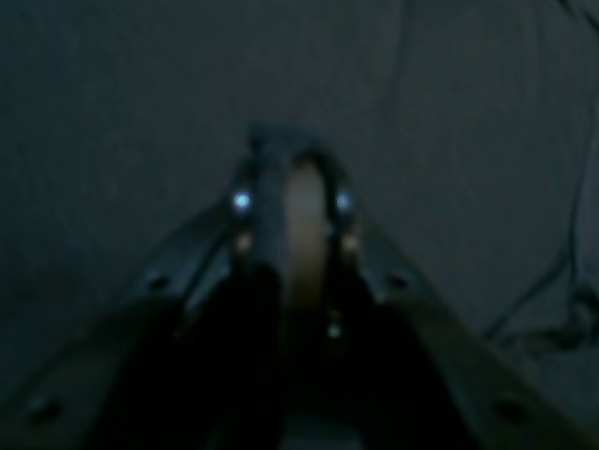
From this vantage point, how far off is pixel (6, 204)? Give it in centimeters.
22.1 centimeters
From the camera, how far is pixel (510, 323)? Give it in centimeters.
35.1 centimeters
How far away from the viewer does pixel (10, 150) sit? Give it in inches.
8.9 inches
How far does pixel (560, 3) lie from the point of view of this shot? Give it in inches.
19.7 inches
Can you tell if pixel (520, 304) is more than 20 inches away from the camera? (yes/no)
no
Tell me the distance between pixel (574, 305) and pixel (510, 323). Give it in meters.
0.073 meters
